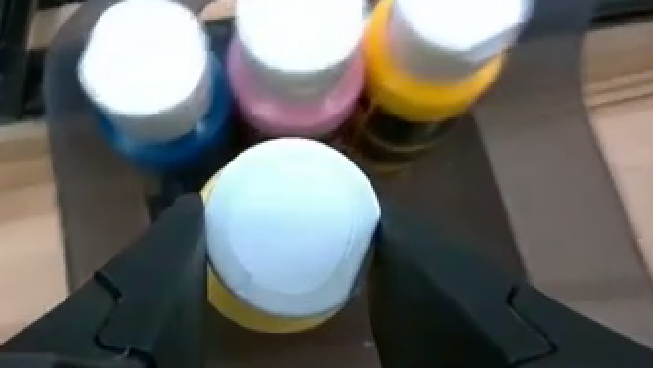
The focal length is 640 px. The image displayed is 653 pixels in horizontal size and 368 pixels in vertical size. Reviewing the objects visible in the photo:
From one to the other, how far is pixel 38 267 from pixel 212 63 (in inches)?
4.72

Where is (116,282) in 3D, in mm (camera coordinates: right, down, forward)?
(-25, 12, 72)

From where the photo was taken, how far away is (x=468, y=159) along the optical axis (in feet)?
0.764

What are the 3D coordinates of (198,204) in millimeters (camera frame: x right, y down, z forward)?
(-21, 3, 100)

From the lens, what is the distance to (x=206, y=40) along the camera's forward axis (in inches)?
5.08

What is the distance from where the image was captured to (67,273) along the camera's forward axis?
20.9 cm

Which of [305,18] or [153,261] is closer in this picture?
[153,261]

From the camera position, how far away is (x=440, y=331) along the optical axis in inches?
2.95

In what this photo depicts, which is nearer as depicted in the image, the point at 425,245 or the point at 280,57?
the point at 425,245

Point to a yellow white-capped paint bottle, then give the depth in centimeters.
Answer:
(290, 239), 9.8 centimeters

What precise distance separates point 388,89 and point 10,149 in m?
0.148

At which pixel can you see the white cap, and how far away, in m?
(261, 304), 0.097 m

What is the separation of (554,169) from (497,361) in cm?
18.6

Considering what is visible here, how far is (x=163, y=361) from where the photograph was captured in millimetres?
68

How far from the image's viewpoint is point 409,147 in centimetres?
19.2

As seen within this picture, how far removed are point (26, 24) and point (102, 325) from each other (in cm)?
18.0

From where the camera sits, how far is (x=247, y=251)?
0.097 metres

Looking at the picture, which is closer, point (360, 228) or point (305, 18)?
point (360, 228)

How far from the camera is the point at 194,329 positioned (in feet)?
0.288
